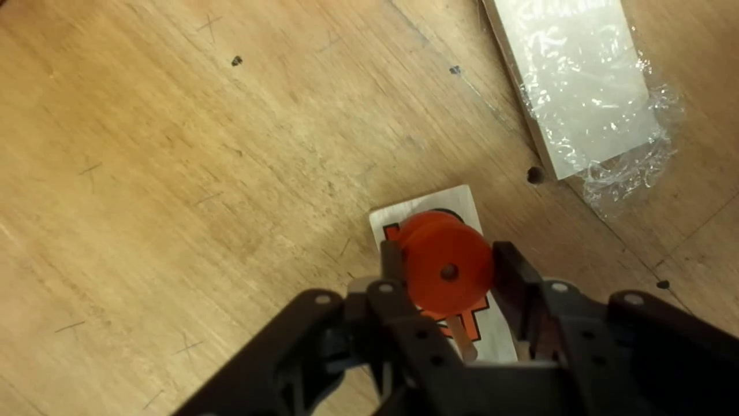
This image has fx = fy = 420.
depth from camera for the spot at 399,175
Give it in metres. Around 0.225 metres.
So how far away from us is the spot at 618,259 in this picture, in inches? Close to 8.9 inches.
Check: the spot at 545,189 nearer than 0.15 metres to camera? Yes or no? no
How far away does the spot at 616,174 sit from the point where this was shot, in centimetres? 19.4 centimetres.
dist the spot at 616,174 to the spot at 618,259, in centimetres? About 5.7 centimetres, straight-line.
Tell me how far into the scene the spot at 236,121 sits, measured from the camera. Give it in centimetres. Estimated at 22.5 centimetres.
